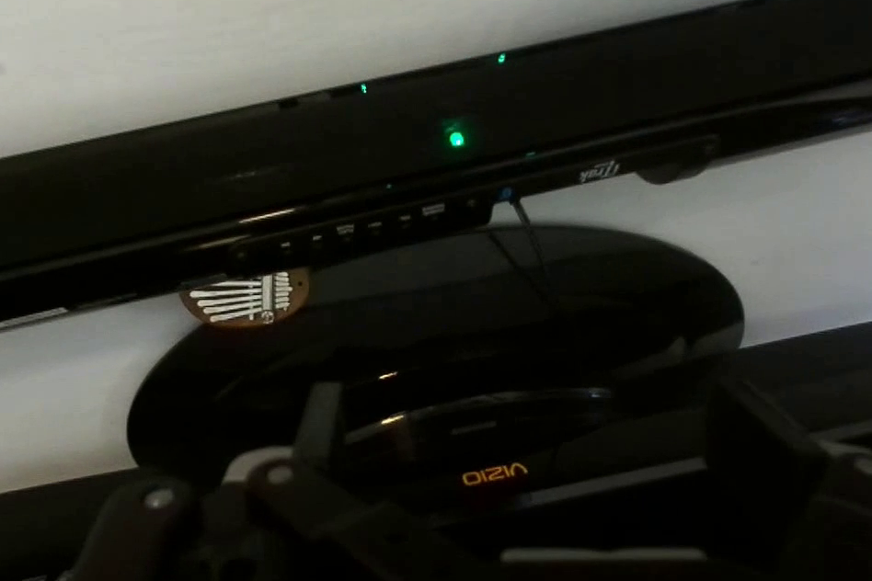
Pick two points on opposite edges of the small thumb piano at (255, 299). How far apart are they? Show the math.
Physical size ≈ 6.5 cm
Endpoints: (187, 309), (308, 293)
Apparent size = √((308 − 187)² + (309 − 293)²) = 122 px
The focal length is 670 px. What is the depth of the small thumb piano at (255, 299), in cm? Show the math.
Depth = focal length × physical size ÷ apparent size = 670 × 6.5 ÷ 122 = 35.7 cm
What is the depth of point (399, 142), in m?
0.299
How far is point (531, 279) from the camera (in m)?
0.414
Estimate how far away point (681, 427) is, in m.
0.369
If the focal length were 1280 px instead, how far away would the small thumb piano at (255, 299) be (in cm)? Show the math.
Depth = focal length × physical size ÷ apparent size = 1280 × 6.5 ÷ 122 = 68.2 cm
